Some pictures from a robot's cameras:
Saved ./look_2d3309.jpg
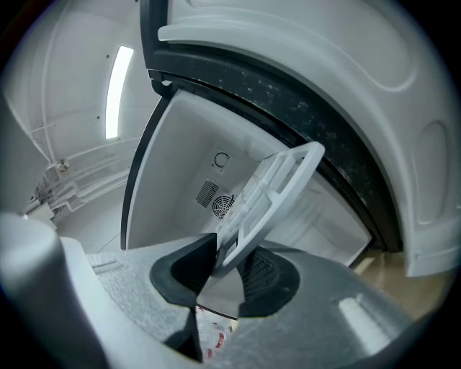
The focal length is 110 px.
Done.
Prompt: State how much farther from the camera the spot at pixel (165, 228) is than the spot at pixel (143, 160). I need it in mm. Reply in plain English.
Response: Something like 219 mm.

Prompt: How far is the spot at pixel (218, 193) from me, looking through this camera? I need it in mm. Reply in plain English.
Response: Depth: 343 mm.

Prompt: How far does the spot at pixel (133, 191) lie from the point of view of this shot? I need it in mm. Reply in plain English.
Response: About 158 mm.

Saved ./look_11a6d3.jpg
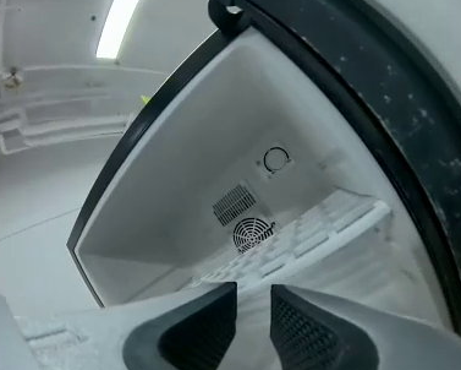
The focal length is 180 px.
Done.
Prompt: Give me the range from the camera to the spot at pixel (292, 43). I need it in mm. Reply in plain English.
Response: Roughly 101 mm.

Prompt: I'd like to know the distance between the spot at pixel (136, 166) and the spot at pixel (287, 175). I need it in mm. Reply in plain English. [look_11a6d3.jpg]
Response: Roughly 231 mm.

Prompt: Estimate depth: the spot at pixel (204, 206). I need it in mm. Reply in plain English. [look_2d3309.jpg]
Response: 359 mm, roughly.

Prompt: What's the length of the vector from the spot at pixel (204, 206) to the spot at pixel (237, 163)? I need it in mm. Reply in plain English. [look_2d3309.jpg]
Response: About 180 mm, straight-line.

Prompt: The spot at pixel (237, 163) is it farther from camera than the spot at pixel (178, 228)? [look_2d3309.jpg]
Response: no

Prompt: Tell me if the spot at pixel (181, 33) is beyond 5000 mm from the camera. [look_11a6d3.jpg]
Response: no

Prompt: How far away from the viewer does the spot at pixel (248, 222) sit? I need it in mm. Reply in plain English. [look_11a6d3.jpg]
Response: Depth: 340 mm.

